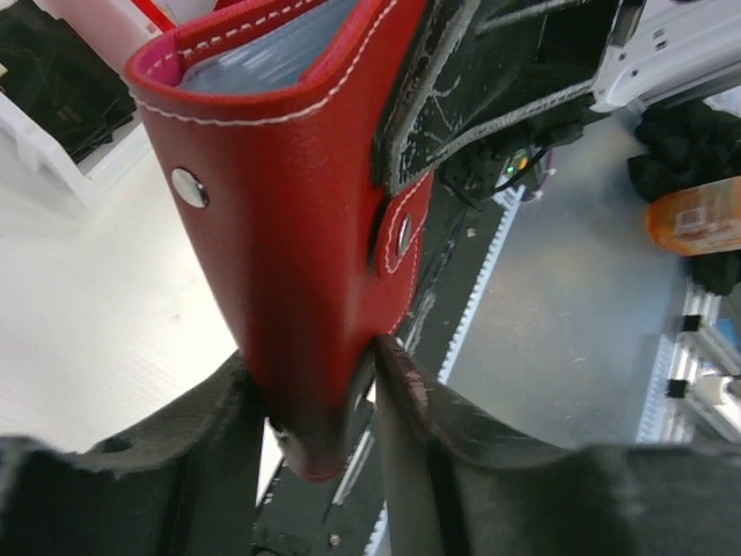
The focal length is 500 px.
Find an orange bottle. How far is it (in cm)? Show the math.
Location: (728, 214)
Edges: (723, 179), (733, 249)
Size in the image = sqrt((733 - 723)**2 + (249 - 179)**2) = 71 px
Physical size ~ 9.7 cm
Depth = focal length * physical size / size in the image = 500 * 9.7 / 71 = 68.3 cm
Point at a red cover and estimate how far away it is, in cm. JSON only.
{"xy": [295, 231], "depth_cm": 7.3}
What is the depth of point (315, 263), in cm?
7.9
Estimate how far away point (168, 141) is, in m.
0.07
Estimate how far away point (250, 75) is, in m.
0.08
